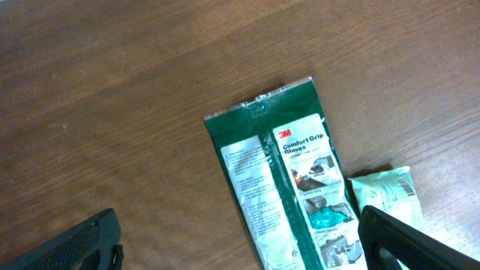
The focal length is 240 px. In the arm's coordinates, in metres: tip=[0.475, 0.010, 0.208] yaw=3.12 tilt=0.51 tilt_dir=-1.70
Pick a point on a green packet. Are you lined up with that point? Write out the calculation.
Green packet: at (271, 135)
Spot straight below the gripper: (230, 171)
Error right in the image ≈ 0.050 m
Error up in the image ≈ 0.045 m
Image right, in the arm's axes = (cos(yaw), sin(yaw)) = (cos(3.12), sin(3.12)) = (-1.000, 0.022)
Image up, in the arm's axes = (-sin(yaw), cos(yaw)) = (-0.022, -1.000)
Move = error right · image right + error up · image up = 0.050 · (-1.000, 0.022) + 0.045 · (-0.022, -1.000) = (-0.051, -0.044) m
Target = tip + move = (0.475, 0.010) + (-0.051, -0.044) = (0.424, -0.034) m
Length of the move = √((-0.051)² + (-0.044)²) = 0.067 m
Lined up (within 0.02 m)? 0.067 ≥ 0.02, so no
